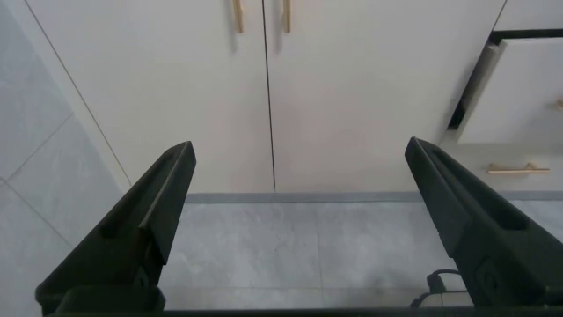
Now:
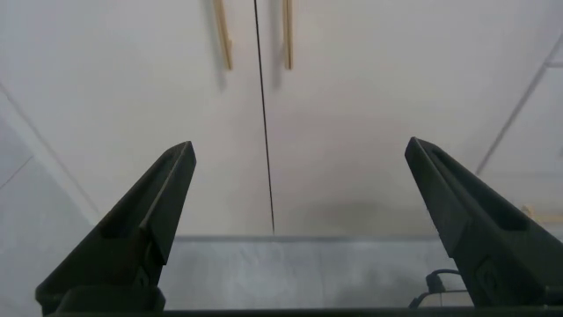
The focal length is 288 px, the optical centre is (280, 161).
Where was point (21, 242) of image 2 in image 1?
[67, 178]
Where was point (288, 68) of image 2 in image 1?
[288, 31]
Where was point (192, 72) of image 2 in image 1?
[211, 35]
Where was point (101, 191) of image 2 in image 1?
[129, 144]
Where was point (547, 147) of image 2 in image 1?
[502, 107]
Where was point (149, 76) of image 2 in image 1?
[177, 37]
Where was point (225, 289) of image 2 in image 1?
[231, 241]
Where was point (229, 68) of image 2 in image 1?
[239, 30]
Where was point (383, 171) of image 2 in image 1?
[366, 128]
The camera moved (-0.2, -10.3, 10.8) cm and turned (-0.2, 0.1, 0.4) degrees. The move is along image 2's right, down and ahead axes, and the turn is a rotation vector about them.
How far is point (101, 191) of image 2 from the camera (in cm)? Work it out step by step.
In image 1: (129, 144)
Lens distortion: small
With the camera's turn undone = (129, 144) rotated by (0.2, -0.1, -0.4) degrees = (128, 144)
Disparity in y = 144 - 191 = -47 px
Pixels from centre = 144 - 161 = -17 px
Depth = (focal length · move down - pixels from centre · move ahead) / disparity = (288 · (-10.3) - (-17) · 10.8) / (-47) = (-2966.4 - (-183.6)) / (-47) = -2782.8 / (-47) = 59.2 cm
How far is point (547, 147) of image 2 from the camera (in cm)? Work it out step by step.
In image 1: (502, 107)
Lens distortion: small
With the camera's turn undone = (502, 107) rotated by (0.2, -0.1, -0.4) degrees = (501, 104)
Disparity in x = 501 - 547 = -46 px
Pixels from centre = 501 - 280 = 221 px
Depth = (focal length · move right - pixels from centre · move ahead) / disparity = (288 · (-0.2) - 221 · 10.8) / (-46) = (-57.6 - 2386.8) / (-46) = -2444.4 / (-46) = 53.1 cm
